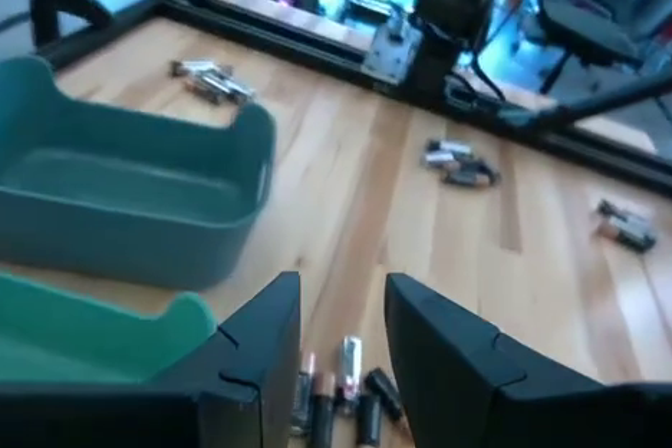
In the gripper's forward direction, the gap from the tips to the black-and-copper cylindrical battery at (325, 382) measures 13 cm.
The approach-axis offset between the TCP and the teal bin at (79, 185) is 25 cm.
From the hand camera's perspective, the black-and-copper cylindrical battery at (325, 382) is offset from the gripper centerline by 13 cm down.
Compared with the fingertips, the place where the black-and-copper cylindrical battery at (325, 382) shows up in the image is lower.
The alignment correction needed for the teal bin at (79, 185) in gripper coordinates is 18 cm left and 4 cm down.
